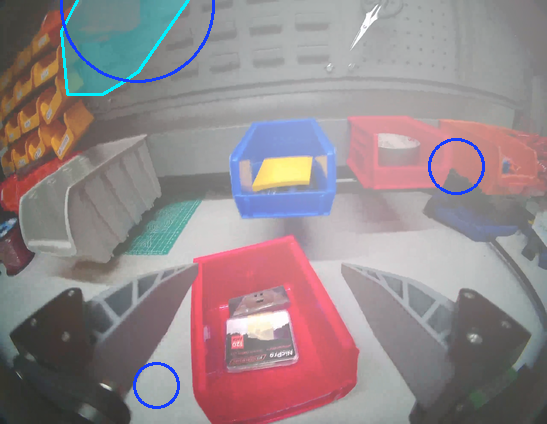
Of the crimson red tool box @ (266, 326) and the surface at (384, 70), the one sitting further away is the surface at (384, 70).
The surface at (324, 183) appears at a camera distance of 22.0 centimetres.
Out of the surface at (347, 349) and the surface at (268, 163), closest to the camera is the surface at (347, 349).
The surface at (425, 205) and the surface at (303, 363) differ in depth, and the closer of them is the surface at (303, 363).
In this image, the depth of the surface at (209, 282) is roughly 20.9 centimetres.
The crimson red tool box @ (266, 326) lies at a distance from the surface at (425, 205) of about 34.1 centimetres.
